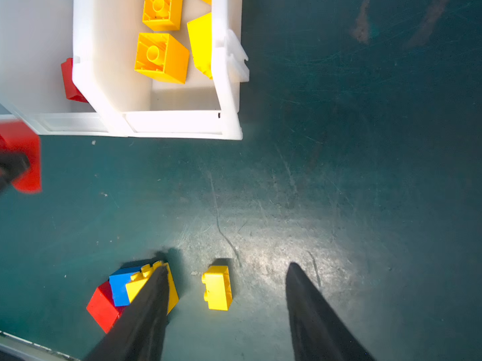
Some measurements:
left or right: which way should the blue brick at x=119, y=279 move to be centred horizontally in the shot? Answer: right
Compared to the yellow lego at x=217, y=295, does the blue brick at x=119, y=279 lie to the left or the right in this wrist-camera image? Answer: left
Should the gripper go up or down in the frame to retreat from the yellow lego at x=217, y=295? Answer: up
If the camera-carrying gripper advances 100mm, do the fingertips stop short of the point even with the yellow lego at x=217, y=295? Answer yes or no. Answer: no
